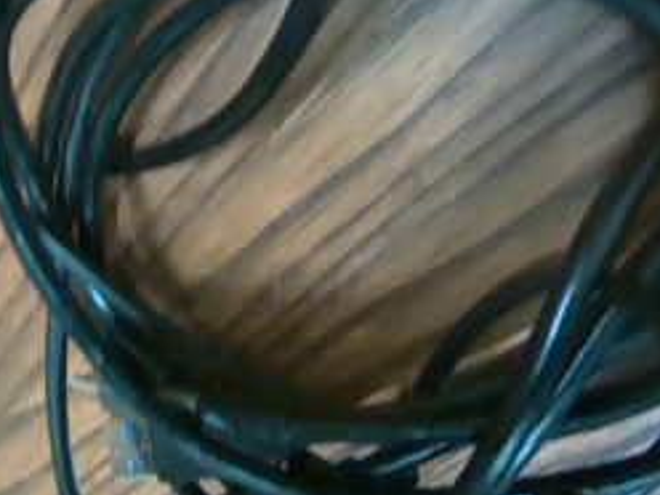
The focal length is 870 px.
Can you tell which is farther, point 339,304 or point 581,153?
point 339,304

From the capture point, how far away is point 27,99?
165 millimetres

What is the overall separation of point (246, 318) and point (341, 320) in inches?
0.76

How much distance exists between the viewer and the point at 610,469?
14.9 cm

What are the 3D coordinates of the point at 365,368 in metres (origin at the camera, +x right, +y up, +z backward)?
(0.006, -0.022, -0.163)

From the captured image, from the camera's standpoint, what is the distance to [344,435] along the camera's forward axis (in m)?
0.152

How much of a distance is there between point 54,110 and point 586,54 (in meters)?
0.089

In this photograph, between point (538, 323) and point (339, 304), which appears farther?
point (339, 304)

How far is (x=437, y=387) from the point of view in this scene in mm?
157

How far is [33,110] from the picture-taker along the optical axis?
16.5 centimetres

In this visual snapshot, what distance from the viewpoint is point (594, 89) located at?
133 millimetres

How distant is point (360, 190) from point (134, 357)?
5.1 cm

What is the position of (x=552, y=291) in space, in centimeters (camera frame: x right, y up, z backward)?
(3.1, -0.6, -13.5)

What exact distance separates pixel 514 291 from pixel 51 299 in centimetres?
7.9

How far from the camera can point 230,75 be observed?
0.149m

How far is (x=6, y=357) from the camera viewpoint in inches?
7.70
